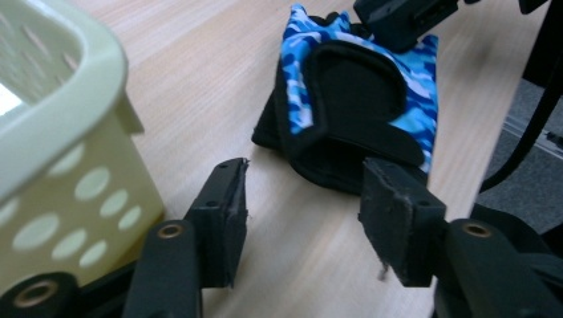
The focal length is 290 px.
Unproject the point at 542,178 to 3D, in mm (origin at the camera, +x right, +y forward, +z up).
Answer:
(958, 1050, -70)

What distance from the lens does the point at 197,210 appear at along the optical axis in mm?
72

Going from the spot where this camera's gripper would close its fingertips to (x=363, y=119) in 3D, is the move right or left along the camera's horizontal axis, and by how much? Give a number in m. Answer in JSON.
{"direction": "right", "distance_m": 0.027}

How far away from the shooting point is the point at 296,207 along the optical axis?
0.14 meters

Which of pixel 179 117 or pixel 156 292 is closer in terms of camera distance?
pixel 156 292

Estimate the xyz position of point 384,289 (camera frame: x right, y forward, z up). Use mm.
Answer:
(44, 122, -56)

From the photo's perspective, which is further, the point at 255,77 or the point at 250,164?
the point at 255,77

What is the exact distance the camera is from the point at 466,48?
8.32 inches

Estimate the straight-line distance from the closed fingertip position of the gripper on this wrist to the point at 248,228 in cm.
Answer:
3.6

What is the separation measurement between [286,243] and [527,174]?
1.30 metres

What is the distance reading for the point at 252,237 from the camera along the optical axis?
126mm

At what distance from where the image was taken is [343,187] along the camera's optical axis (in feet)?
0.44

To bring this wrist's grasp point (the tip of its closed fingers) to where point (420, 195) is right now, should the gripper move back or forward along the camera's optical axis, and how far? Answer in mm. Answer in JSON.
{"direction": "back", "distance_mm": 40}

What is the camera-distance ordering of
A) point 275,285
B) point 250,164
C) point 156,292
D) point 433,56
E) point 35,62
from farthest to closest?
point 433,56 > point 250,164 > point 275,285 > point 35,62 > point 156,292

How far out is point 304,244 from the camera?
12.7 centimetres

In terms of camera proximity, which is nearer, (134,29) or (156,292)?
(156,292)

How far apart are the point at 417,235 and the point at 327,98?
7.6cm

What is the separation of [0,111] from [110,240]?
4.15 inches

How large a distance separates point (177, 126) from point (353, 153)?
89mm

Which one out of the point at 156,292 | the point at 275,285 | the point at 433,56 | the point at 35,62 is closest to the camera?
the point at 156,292

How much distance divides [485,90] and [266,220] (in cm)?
17.2

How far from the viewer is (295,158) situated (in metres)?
0.12

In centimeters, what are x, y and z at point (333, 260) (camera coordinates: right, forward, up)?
(2.3, 12.6, -4.4)

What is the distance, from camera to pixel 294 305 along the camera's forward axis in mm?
115

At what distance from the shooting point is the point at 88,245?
86mm

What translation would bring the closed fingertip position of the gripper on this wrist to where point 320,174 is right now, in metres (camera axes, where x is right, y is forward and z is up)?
(0.008, 0.016, 0.001)

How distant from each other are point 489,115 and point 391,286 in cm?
13.0
